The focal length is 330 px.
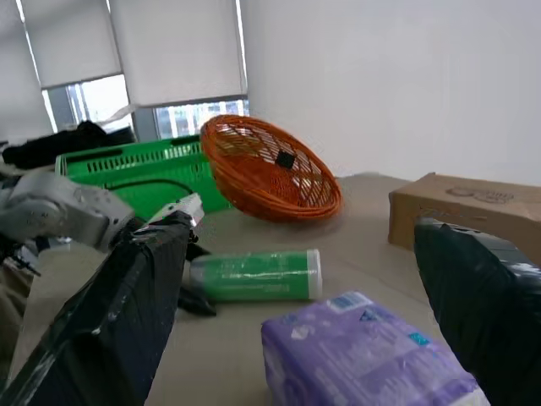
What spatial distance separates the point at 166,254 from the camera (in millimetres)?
81

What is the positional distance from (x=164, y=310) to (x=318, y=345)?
15.6cm

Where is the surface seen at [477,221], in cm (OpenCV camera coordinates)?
(23.3, 1.8, 36.3)

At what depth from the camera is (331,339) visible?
21.2 centimetres

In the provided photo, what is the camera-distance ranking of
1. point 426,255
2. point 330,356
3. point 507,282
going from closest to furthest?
point 507,282 < point 426,255 < point 330,356

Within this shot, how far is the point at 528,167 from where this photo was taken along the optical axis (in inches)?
23.99

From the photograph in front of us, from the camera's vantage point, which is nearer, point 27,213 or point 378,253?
point 27,213

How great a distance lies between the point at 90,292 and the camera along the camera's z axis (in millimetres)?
62

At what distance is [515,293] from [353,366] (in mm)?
148

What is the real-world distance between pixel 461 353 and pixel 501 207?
34.3 cm

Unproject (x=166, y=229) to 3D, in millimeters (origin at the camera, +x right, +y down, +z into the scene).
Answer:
(-25, 7, 87)

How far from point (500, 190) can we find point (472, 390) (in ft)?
1.001

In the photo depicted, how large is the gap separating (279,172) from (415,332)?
0.432 m

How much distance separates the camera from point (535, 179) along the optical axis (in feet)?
1.978

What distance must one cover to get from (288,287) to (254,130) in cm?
37.2

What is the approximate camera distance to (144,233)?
0.083 meters

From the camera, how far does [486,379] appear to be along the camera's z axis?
0.071 metres

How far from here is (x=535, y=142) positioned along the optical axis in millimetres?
595

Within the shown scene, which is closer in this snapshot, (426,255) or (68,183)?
(426,255)

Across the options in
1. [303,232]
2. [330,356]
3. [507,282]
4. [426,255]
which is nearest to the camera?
[507,282]

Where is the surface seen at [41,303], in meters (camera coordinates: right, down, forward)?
(-0.260, 0.116, 0.390)

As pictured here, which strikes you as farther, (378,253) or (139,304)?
(378,253)

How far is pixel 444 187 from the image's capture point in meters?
0.430
